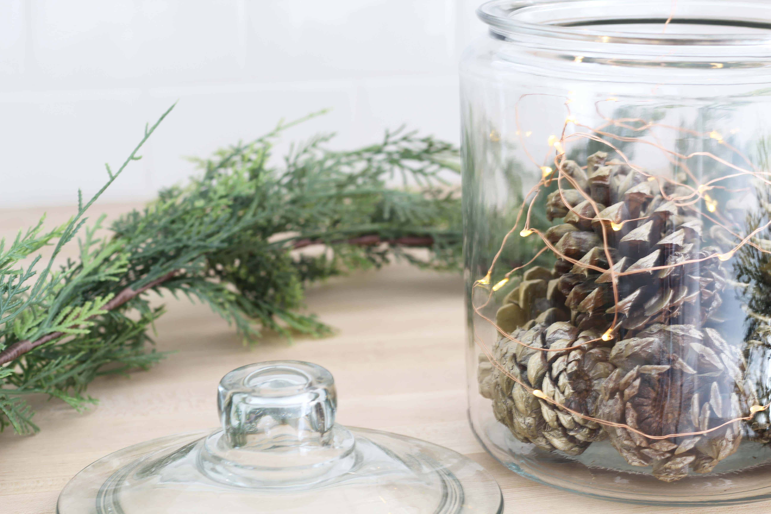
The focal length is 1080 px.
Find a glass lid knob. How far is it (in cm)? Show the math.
Location: (277, 427)
Edges: (204, 444), (334, 415)
Size in the image = sqrt((334 - 204)**2 + (444 - 415)**2) = 133 px
True size ~ 4.2 cm
Depth = focal length * true size / size in the image = 1080 * 4.2 / 133 = 34.1 cm
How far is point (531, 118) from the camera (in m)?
0.368
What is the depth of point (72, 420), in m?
0.431
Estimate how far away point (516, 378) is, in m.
0.359
